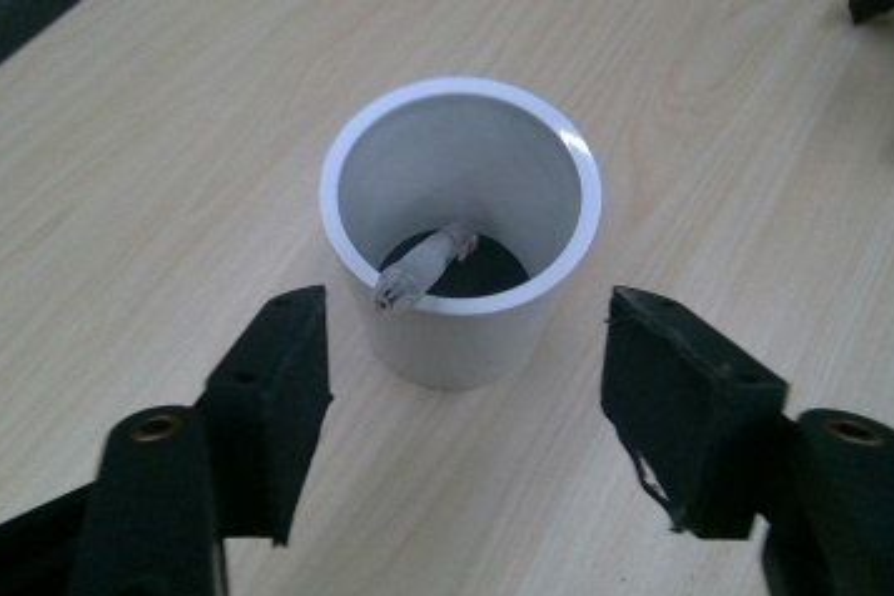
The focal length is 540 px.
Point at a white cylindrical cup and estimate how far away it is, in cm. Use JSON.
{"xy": [457, 151], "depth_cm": 20.4}
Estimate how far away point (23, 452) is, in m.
0.233
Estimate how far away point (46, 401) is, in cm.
24.1
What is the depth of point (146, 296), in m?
0.260
